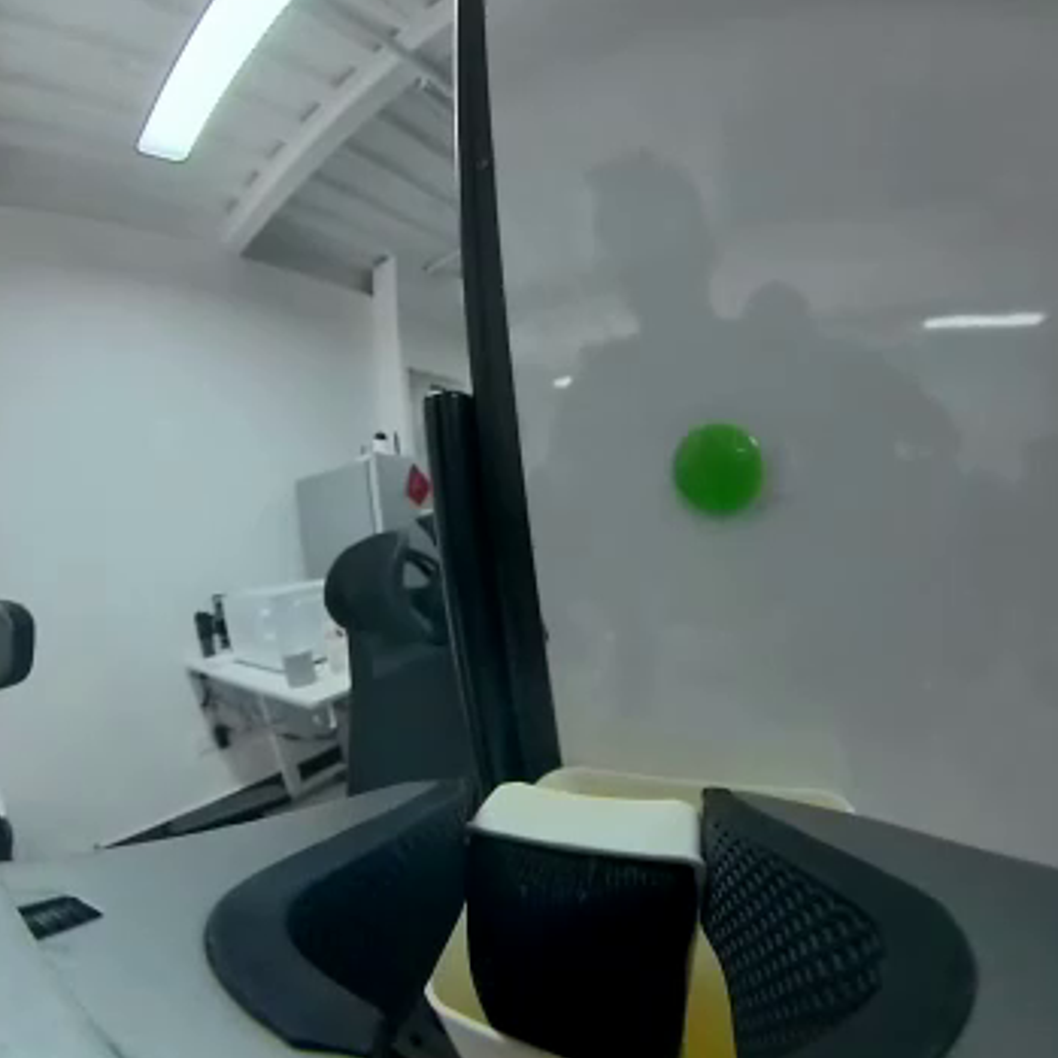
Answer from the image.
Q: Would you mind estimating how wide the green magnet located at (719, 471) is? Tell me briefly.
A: Somewhere near 3.4cm.
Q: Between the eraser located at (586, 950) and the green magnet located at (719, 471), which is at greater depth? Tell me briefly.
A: The green magnet, I'd say.
